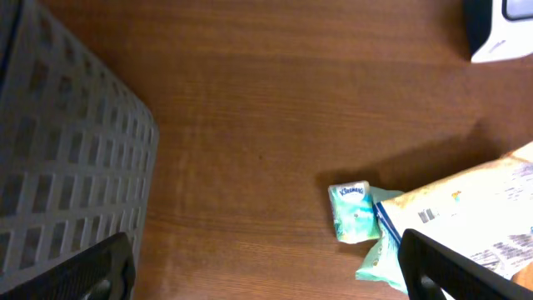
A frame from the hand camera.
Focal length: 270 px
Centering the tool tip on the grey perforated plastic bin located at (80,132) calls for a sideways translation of 155 millimeters left.
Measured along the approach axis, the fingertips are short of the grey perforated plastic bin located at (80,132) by 135 millimeters.
